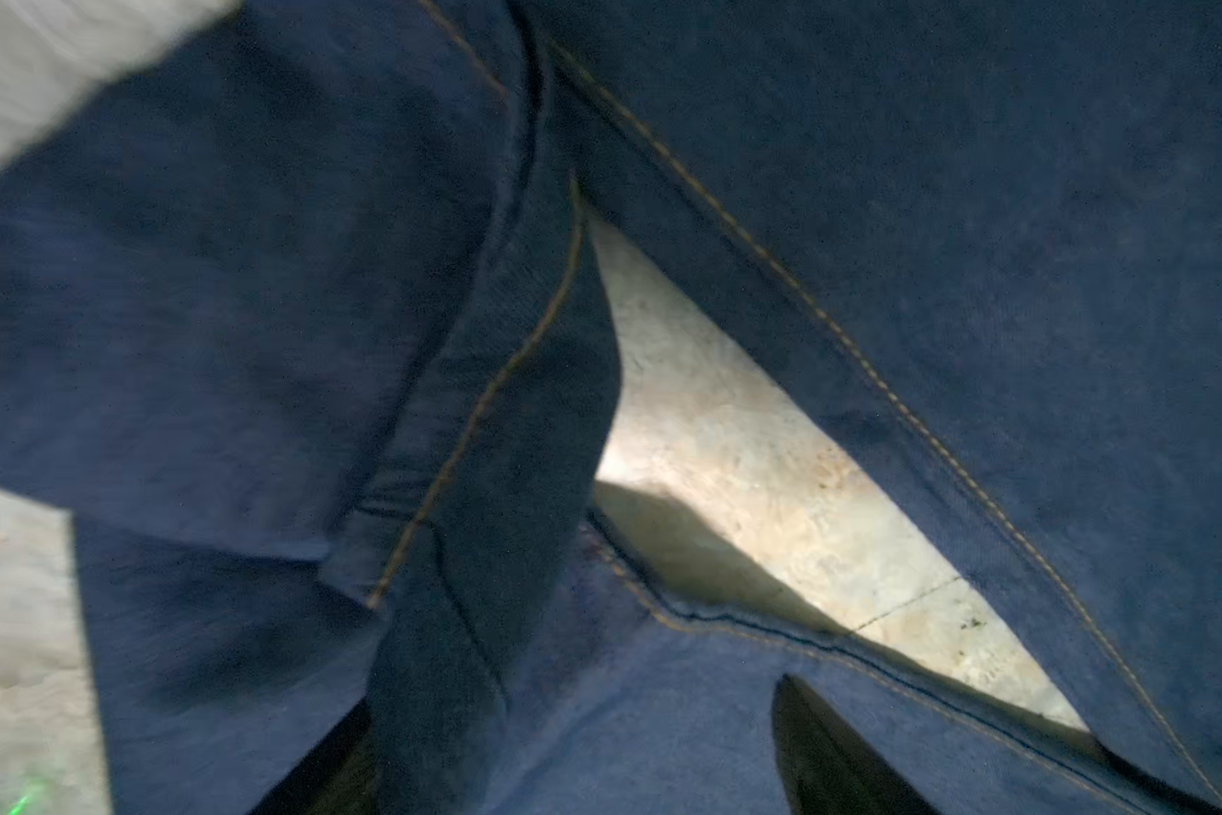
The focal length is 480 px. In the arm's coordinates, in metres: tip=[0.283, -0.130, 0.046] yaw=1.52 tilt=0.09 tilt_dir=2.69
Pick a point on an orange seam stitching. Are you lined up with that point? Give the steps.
Orange seam stitching: at (640, 127)
Spot straight below the gripper: (581, 594)
Gap right in the picture ≈ 0.012 m
Gap up in the picture ≈ 0.098 m
Picture right, in the arm's axes = (cos(yaw), sin(yaw)) = (cos(1.52), sin(1.52)) = (0.051, 0.999)
Picture up, in the arm's axes = (-sin(yaw), cos(yaw)) = (-0.999, 0.051)
Move = gap right · picture right + gap up · picture up = 0.012 · (0.051, 0.999) + 0.098 · (-0.999, 0.051) = (-0.097, 0.017) m
New position = tip + move = (0.283, -0.130) + (-0.097, 0.017) = (0.186, -0.113) m
Distance to move = √((-0.097)² + 0.017²) = 0.098 m
Lined up (within 0.02 m)? 0.098 ≥ 0.02, so no
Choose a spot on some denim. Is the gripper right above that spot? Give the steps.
Denim: at (266, 337)
Spot straight below the gripper: (581, 594)
Gap right in the picture ≈ -0.056 m
Gap up in the picture ≈ 0.064 m
Picture right, in the arm's axes = (cos(yaw), sin(yaw)) = (cos(1.52), sin(1.52)) = (0.051, 0.999)
Picture up, in the arm's axes = (-sin(yaw), cos(yaw)) = (-0.999, 0.051)
Move = gap right · picture right + gap up · picture up = -0.056 · (0.051, 0.999) + 0.064 · (-0.999, 0.051) = (-0.067, -0.053) m
New position = tip + move = (0.283, -0.130) + (-0.067, -0.053) = (0.216, -0.183) m
Distance to move = √((-0.067)² + (-0.053)²) = 0.085 m
Lined up (within 0.02 m)? 0.085 ≥ 0.02, so no
